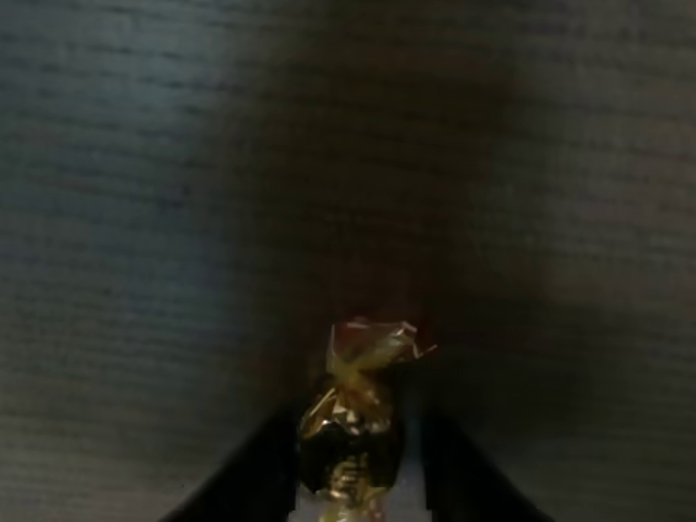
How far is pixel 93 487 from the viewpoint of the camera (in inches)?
4.05

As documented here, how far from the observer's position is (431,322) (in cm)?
8.6

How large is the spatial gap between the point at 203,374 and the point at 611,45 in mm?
88

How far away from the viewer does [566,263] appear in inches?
3.17

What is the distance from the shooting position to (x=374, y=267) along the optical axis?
0.082 metres

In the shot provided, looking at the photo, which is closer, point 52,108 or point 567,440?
point 52,108

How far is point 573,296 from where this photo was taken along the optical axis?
8.3 centimetres

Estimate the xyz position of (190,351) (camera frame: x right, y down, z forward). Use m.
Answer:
(-0.029, 0.017, 0.089)

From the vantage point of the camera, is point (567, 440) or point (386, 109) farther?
point (567, 440)

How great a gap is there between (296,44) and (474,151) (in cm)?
3.1

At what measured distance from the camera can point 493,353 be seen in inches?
3.46

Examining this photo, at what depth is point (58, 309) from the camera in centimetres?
8.6

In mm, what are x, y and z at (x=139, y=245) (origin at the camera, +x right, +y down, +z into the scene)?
(-35, -3, 81)

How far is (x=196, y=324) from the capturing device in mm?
87

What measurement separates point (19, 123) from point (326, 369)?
0.210ft

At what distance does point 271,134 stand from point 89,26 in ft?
0.096

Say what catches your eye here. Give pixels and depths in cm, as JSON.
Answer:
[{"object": "gold-wrapped candy", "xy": [353, 425], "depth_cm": 7.9}]
